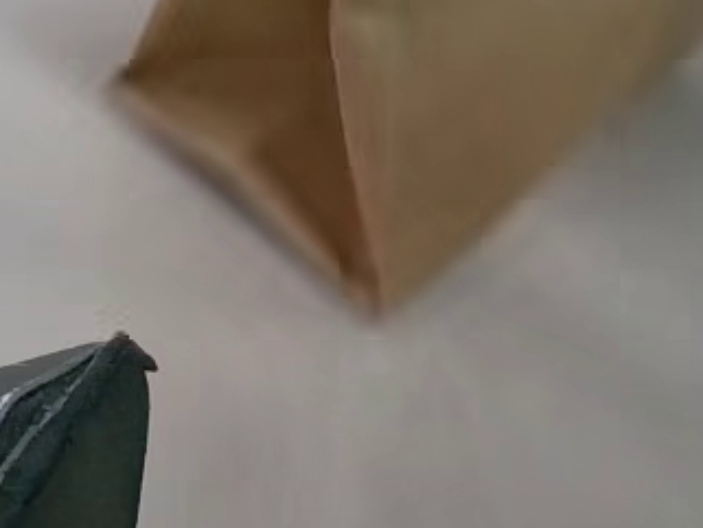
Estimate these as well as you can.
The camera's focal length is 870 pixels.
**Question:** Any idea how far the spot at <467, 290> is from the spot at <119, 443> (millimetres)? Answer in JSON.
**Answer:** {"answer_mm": 132}

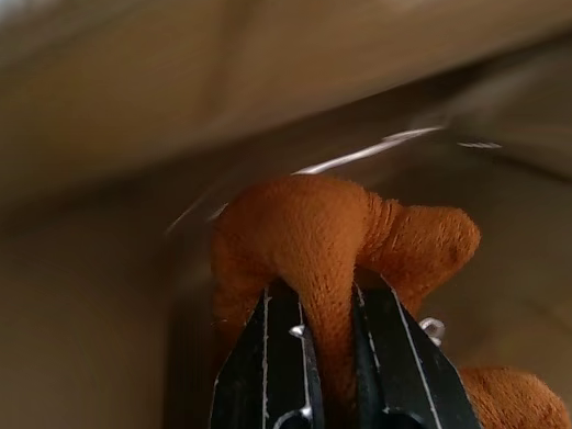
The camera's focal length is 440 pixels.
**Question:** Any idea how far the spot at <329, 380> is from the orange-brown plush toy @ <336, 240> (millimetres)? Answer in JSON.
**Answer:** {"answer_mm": 25}

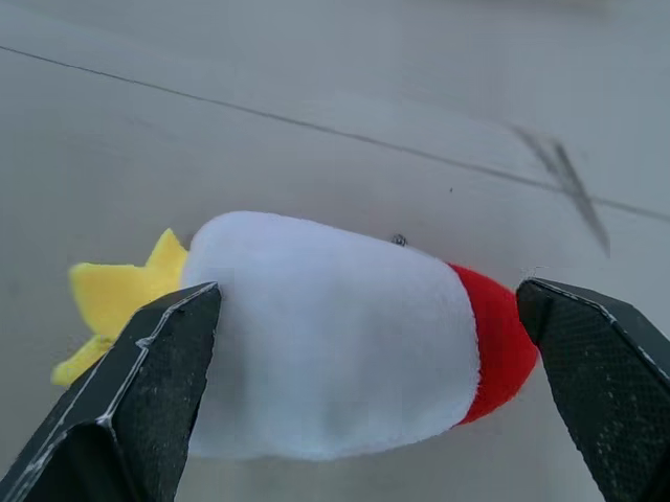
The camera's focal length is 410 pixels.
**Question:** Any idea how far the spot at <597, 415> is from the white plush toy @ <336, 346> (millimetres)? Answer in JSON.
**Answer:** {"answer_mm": 51}

